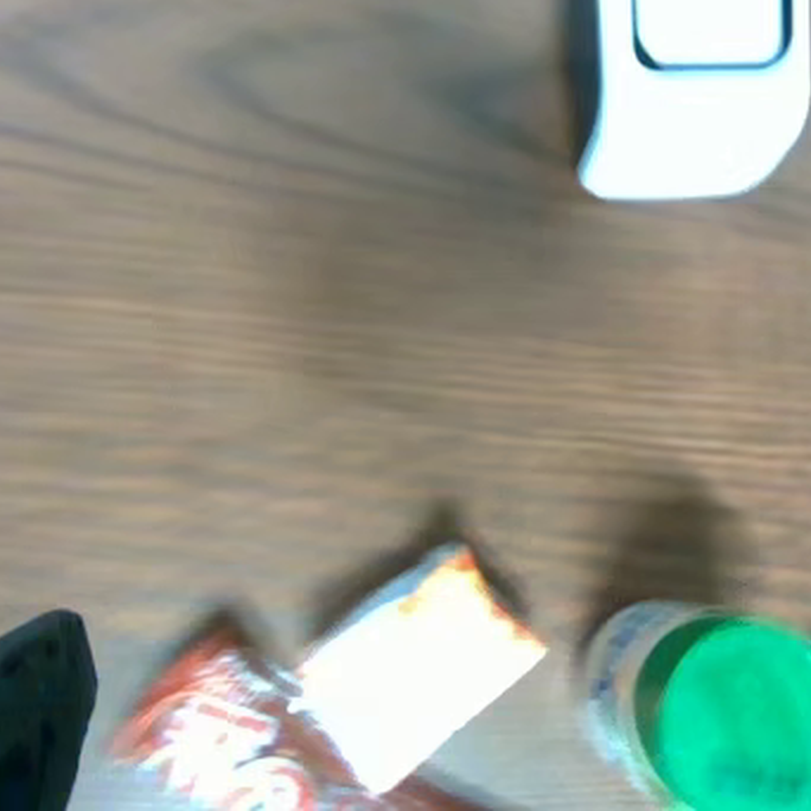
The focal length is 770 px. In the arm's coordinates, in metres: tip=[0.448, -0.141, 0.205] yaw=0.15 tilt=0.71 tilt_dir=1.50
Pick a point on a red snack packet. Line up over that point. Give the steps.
Red snack packet: pixel (243, 752)
Spot straight below the gripper: (354, 594)
Offset right in the picture: about -0.037 m
Offset up in the picture: about -0.051 m
Picture right, in the arm's axes = (cos(yaw), sin(yaw)) = (cos(0.15), sin(0.15)) = (0.989, 0.149)
Picture up, in the arm's axes = (-sin(yaw), cos(yaw)) = (-0.149, 0.989)
Move = offset right * picture right + offset up * picture up = -0.037 * (0.989, 0.149) + (-0.051) * (-0.149, 0.989) = (-0.029, -0.056) m
New position = tip + move = (0.448, -0.141) + (-0.029, -0.056) = (0.419, -0.197) m
Length of the move = sqrt((-0.029)^2 + (-0.056)^2) = 0.063 m
Lined up before the move (within 0.02 m)? 0.063 >= 0.02, so no
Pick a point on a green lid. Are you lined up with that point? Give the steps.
Green lid: pixel (743, 736)
Spot straight below the gripper: (354, 594)
Offset right in the picture: about 0.113 m
Offset up in the picture: about -0.038 m
Picture right, in the arm's axes = (cos(yaw), sin(yaw)) = (cos(0.15), sin(0.15)) = (0.989, 0.149)
Picture up, in the arm's axes = (-sin(yaw), cos(yaw)) = (-0.149, 0.989)
Move = offset right * picture right + offset up * picture up = 0.113 * (0.989, 0.149) + (-0.038) * (-0.149, 0.989) = (0.117, -0.021) m
New position = tip + move = (0.448, -0.141) + (0.117, -0.021) = (0.565, -0.162) m
Length of the move = sqrt(0.117^2 + (-0.021)^2) = 0.119 m
Lined up (within 0.02 m)? 0.119 >= 0.02, so no
